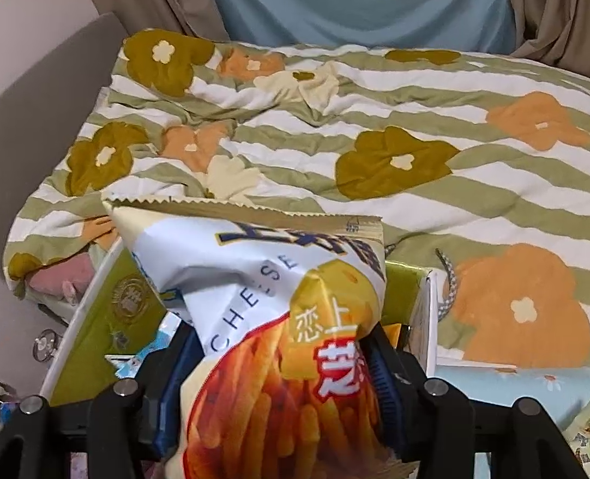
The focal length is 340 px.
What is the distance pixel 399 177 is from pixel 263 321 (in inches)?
23.82

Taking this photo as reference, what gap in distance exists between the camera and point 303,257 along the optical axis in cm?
9.2

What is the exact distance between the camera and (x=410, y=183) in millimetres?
616

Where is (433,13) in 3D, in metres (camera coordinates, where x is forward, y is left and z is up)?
(1.035, -0.569, 0.902)

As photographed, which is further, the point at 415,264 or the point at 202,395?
the point at 415,264

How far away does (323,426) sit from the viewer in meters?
0.073

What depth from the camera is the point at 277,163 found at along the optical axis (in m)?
0.739

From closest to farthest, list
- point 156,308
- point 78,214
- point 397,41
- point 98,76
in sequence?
point 156,308 → point 78,214 → point 98,76 → point 397,41

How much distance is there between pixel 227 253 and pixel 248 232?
11mm

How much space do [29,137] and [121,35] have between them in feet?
2.018

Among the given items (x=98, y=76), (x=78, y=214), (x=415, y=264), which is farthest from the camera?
(x=98, y=76)

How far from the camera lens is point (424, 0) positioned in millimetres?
997

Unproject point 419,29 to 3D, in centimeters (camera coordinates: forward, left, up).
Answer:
(111.2, -52.4, 85.8)

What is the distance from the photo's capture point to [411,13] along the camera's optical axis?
3.488 ft

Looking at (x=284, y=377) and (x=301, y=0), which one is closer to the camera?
(x=284, y=377)

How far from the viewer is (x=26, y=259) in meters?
0.644

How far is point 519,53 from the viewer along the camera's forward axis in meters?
0.859

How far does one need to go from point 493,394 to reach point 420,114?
68.1 cm

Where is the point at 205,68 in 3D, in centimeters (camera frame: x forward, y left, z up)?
(88.3, 26.3, 51.1)

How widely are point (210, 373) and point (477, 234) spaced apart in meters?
0.570

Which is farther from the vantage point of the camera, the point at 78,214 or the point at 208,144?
the point at 208,144

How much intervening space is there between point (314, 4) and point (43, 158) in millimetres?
1186

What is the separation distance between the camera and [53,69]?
85.9 cm
